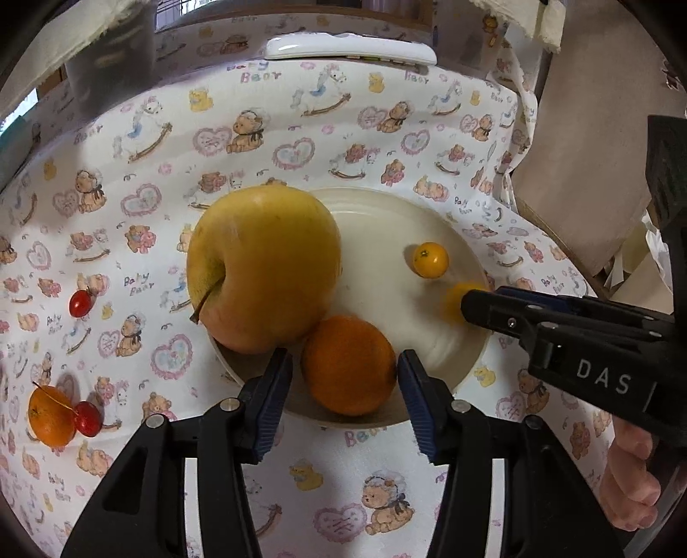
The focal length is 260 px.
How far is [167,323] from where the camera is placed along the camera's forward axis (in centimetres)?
16.6

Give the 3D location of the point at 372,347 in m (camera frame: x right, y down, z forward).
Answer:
(0.014, 0.027, 0.116)

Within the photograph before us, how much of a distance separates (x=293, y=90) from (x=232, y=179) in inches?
3.45

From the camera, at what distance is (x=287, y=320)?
112 mm

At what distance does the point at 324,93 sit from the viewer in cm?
15.6

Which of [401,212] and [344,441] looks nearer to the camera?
[344,441]

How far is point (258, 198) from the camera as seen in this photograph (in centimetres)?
11.2

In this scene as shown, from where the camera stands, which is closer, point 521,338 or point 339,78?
point 521,338

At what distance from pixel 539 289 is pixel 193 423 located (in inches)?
11.75

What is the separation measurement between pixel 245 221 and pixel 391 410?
0.372 ft

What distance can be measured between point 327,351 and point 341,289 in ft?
0.26

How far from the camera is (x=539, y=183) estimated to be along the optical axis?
28.0 cm

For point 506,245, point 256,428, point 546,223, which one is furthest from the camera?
point 546,223

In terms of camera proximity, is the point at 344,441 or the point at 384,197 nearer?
the point at 344,441

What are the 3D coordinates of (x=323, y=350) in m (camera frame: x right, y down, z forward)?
(-0.008, 0.028, 0.114)

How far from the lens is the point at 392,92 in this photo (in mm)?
174

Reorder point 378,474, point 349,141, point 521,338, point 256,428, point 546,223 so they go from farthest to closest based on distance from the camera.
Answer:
point 546,223 > point 349,141 > point 378,474 > point 521,338 > point 256,428

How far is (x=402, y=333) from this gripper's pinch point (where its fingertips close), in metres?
0.06

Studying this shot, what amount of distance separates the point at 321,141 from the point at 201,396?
21.2 cm

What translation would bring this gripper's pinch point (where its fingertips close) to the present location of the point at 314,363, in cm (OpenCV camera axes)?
(-1.2, -0.1, -1.7)

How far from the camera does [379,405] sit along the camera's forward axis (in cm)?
11.6

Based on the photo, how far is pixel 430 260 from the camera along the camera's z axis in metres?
0.18

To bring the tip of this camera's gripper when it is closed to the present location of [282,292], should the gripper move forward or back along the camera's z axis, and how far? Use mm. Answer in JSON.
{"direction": "back", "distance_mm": 23}

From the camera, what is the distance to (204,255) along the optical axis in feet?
0.38

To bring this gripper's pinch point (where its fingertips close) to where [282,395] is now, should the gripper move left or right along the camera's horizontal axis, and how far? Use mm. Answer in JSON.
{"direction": "left", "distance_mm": 23}

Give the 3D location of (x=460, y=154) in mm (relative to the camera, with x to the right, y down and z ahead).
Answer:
(141, -157, 263)

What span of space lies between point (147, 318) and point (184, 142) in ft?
0.45
